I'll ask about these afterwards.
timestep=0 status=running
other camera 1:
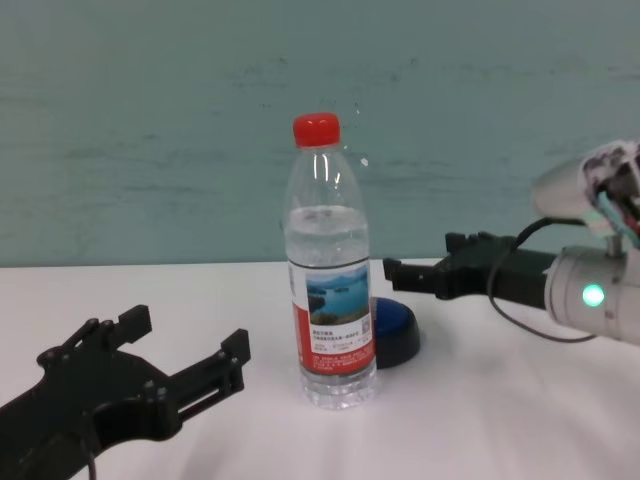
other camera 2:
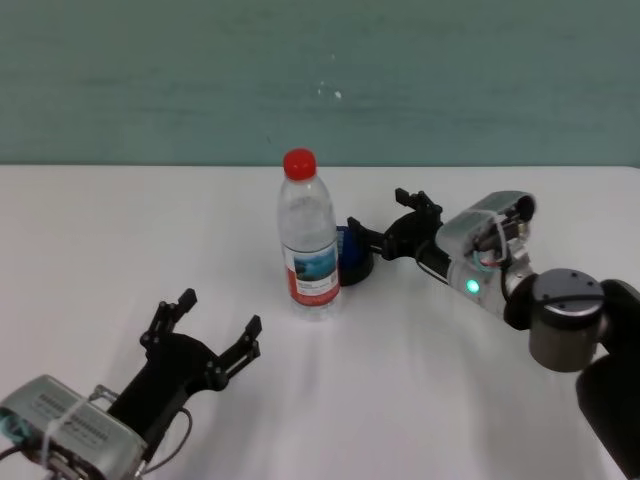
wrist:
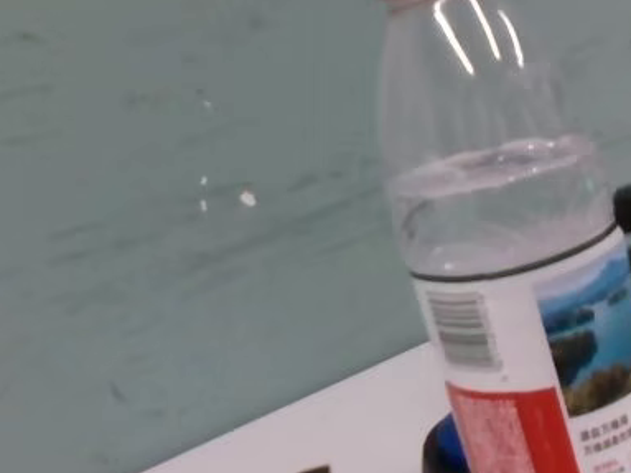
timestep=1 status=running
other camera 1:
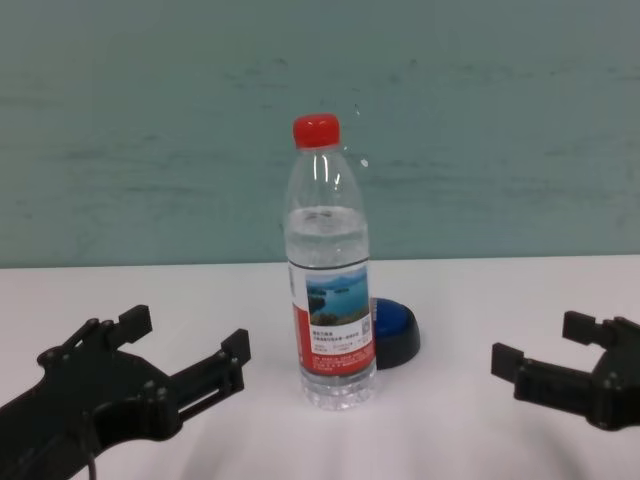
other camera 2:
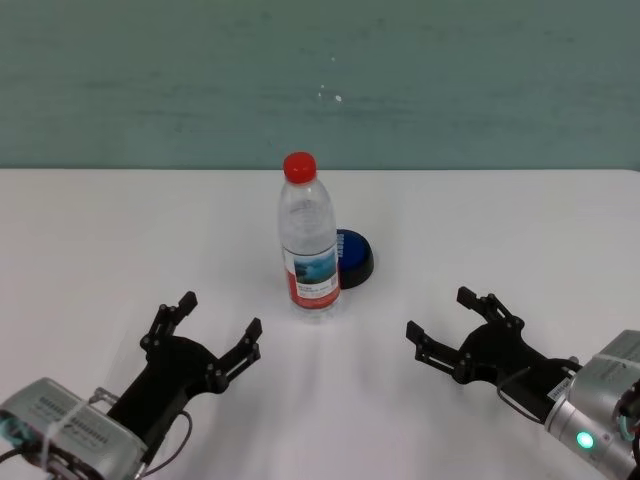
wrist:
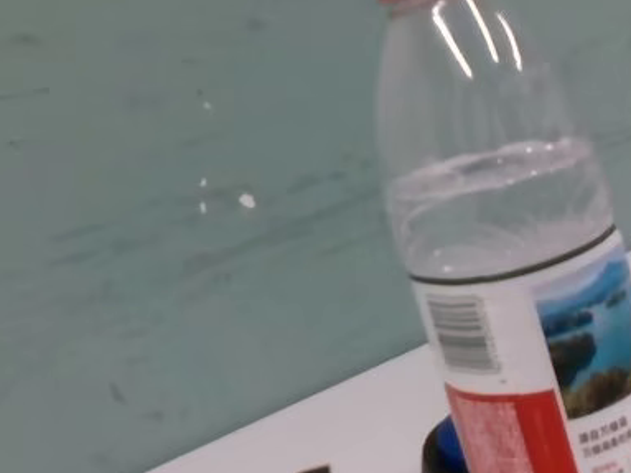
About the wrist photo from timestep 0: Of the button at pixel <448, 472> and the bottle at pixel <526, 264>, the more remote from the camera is the button.
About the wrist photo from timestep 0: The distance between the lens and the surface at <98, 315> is 53.8 centimeters.
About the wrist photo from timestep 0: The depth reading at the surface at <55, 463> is 53.5 centimeters.
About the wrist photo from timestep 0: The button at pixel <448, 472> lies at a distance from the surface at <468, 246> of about 14.3 centimeters.
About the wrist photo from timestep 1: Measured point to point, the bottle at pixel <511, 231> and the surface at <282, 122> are 31.3 centimeters apart.
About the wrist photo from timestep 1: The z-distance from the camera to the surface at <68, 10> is 51.9 centimeters.
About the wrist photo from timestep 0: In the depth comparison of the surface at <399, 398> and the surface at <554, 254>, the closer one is the surface at <554, 254>.
